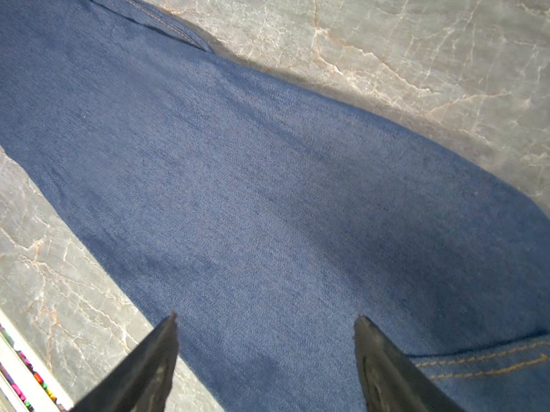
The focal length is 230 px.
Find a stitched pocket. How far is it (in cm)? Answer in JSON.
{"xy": [485, 367], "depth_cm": 15.2}
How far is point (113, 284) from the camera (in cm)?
22.0
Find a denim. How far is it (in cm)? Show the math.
Pixel: (253, 179)
Edges: (185, 361), (315, 94)
Span in the image = √((315 - 185)² + (361 - 94)²) = 297 px
True span ≈ 23.5 cm
Depth = focal length × true span / span in the image = 230 × 23.5 / 297 = 18.2 cm
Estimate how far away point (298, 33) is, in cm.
18.9
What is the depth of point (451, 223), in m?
0.159
